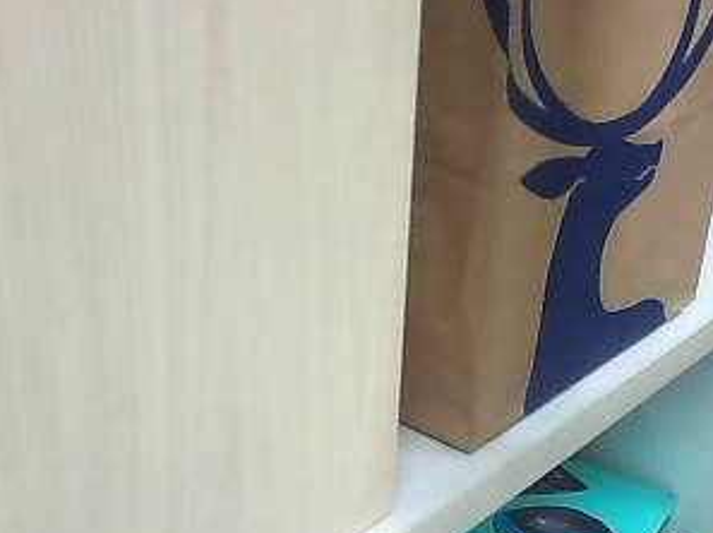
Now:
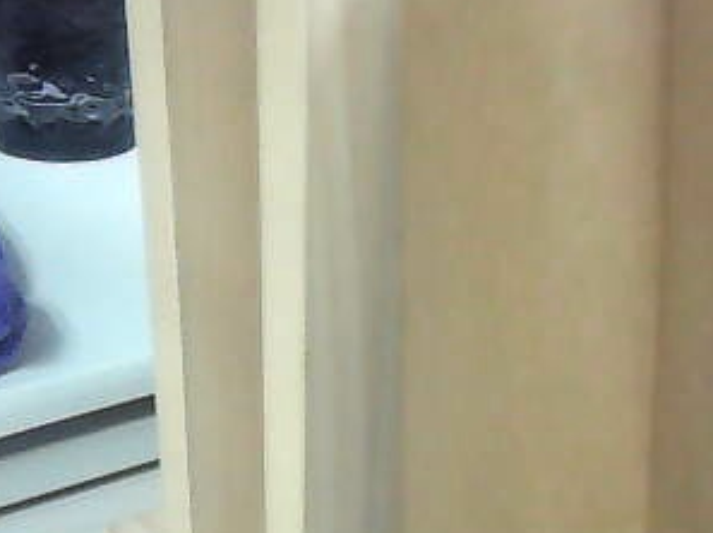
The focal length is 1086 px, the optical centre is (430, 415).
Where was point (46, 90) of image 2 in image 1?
out of view
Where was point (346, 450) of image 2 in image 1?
out of view
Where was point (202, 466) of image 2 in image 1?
out of view
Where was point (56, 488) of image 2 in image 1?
out of view
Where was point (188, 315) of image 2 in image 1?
out of view
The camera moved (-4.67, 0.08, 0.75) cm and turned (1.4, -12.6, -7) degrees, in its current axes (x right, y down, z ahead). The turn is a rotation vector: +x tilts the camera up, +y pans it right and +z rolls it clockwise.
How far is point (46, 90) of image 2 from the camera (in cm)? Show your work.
Match in image 1: out of view, so can't triangulate
Depth by eye ≈ 50.9 cm
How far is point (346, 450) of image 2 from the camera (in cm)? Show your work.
Match in image 1: out of view, so can't triangulate
Depth by eye ≈ 24.8 cm
